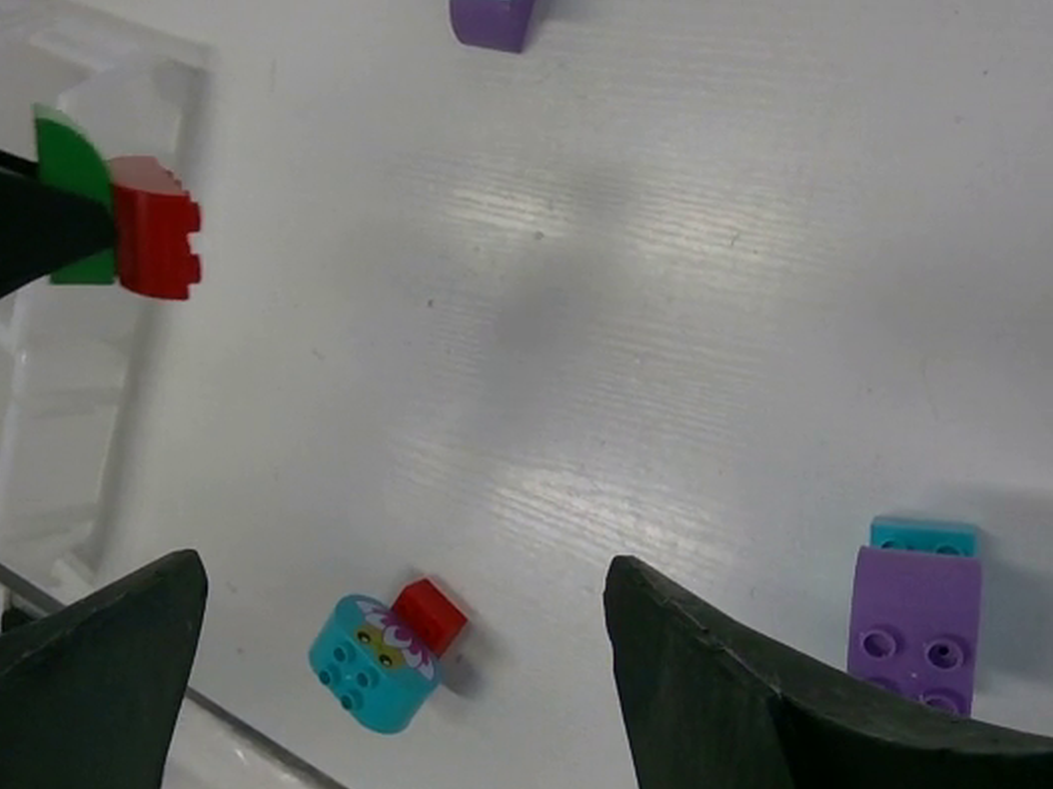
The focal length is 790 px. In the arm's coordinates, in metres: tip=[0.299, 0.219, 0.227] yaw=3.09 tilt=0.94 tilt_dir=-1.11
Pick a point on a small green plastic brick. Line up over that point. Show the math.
Small green plastic brick: at (74, 166)
Where the gripper would land: (708, 478)
Error right in the picture ≈ -0.129 m
Error up in the picture ≈ 0.099 m
Picture right, in the arm's axes = (cos(yaw), sin(yaw)) = (cos(3.09), sin(3.09)) = (-0.999, 0.052)
Picture up, in the arm's axes = (-sin(yaw), cos(yaw)) = (-0.052, -0.999)
Move = error right * picture right + error up * picture up = -0.129 * (-0.999, 0.052) + 0.099 * (-0.052, -0.999) = (0.124, -0.106) m
Goal = tip + move = (0.299, 0.219) + (0.124, -0.106) = (0.423, 0.113) m
Distance to move = sqrt(0.124^2 + (-0.106)^2) = 0.163 m
Lined up before moving (within 0.02 m)? 0.163 >= 0.02, so no
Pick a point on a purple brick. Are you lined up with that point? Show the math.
Purple brick: at (918, 602)
Where the gripper would land: (708, 478)
Error right in the picture ≈ 0.078 m
Error up in the picture ≈ -0.026 m
Picture right, in the arm's axes = (cos(yaw), sin(yaw)) = (cos(3.09), sin(3.09)) = (-0.999, 0.052)
Picture up, in the arm's axes = (-sin(yaw), cos(yaw)) = (-0.052, -0.999)
Move = error right * picture right + error up * picture up = 0.078 * (-0.999, 0.052) + (-0.026) * (-0.052, -0.999) = (-0.077, 0.030) m
Goal = tip + move = (0.299, 0.219) + (-0.077, 0.030) = (0.222, 0.249) m
Distance to move = sqrt((-0.077)^2 + 0.030^2) = 0.083 m
Lined up (within 0.02 m)? 0.083 >= 0.02, so no
